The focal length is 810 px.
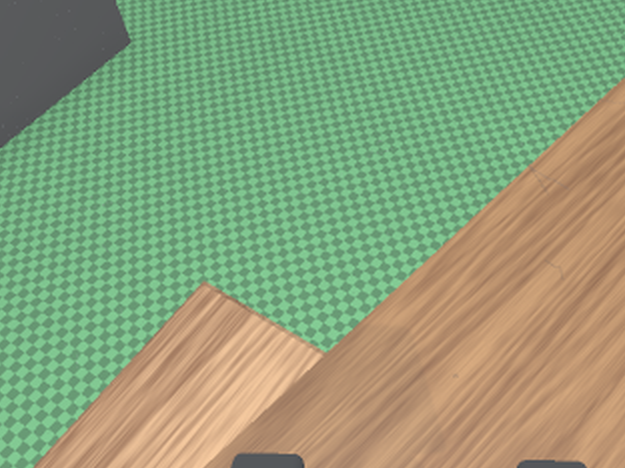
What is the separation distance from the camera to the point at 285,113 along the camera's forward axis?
157.6 cm

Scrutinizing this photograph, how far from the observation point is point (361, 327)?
0.24 metres

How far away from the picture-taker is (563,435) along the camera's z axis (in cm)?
21.3

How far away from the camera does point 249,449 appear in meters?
0.22

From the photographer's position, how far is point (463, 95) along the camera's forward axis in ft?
5.08

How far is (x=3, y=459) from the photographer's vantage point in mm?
1225

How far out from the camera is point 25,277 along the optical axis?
141.5cm

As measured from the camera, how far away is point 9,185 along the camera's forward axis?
1.55 meters
